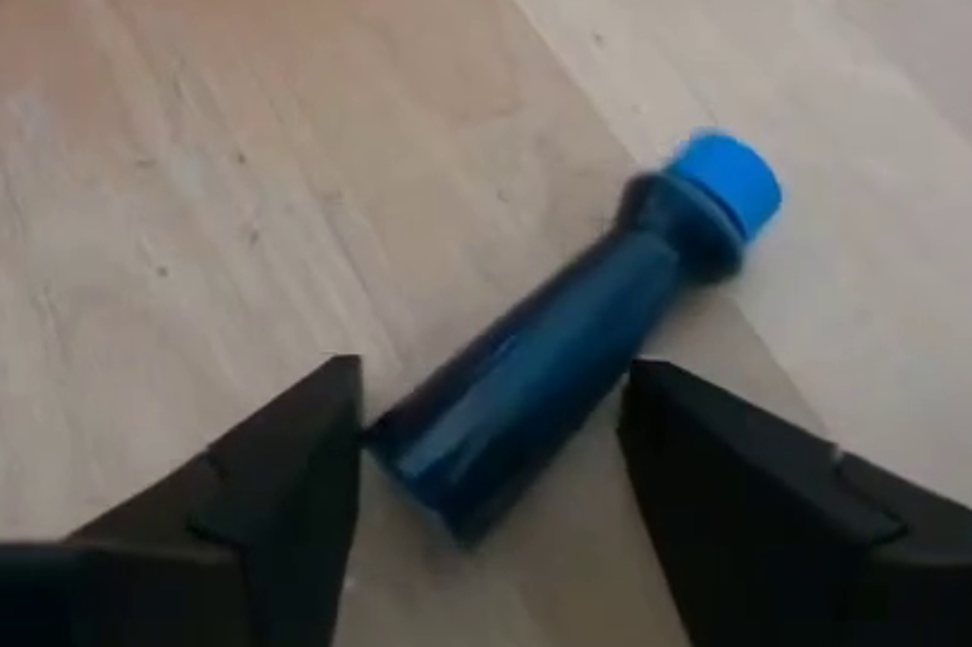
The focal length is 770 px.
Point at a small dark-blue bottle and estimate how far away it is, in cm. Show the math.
Location: (569, 331)
Edges: (411, 497), (755, 152)
Apparent size = √((755 - 411)² + (497 - 152)²) = 487 px
True size ≈ 6.0 cm
Distance from the camera = focal length · true size / apparent size = 770 · 6.0 / 487 = 9.5 cm
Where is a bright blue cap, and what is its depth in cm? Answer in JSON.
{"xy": [716, 179], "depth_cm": 9.4}
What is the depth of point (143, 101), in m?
0.116
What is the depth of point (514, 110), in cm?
11.1
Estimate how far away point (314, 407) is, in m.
0.086
